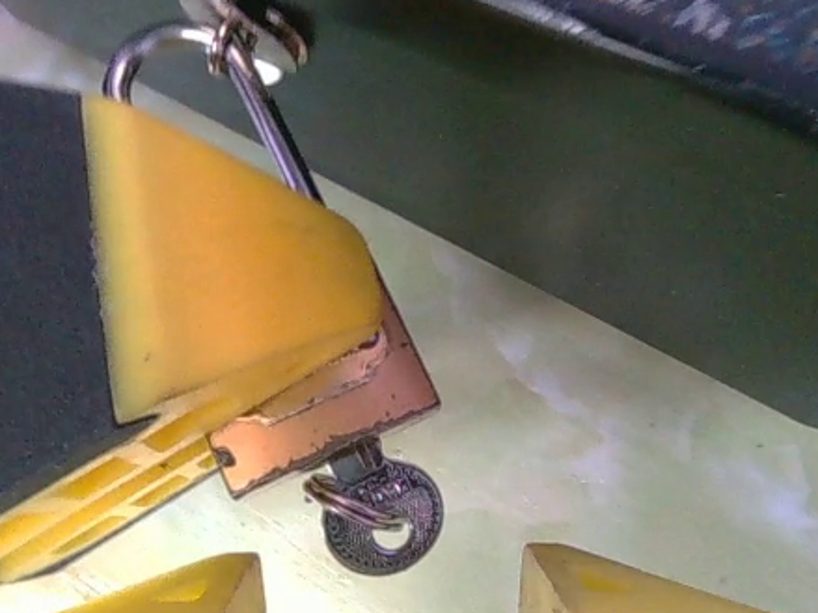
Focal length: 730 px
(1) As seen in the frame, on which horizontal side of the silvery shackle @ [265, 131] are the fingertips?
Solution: right
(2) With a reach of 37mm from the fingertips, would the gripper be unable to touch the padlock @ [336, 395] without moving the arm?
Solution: no
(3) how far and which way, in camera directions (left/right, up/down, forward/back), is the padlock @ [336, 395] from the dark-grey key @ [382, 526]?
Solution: left 6mm / up 17mm / back 1mm
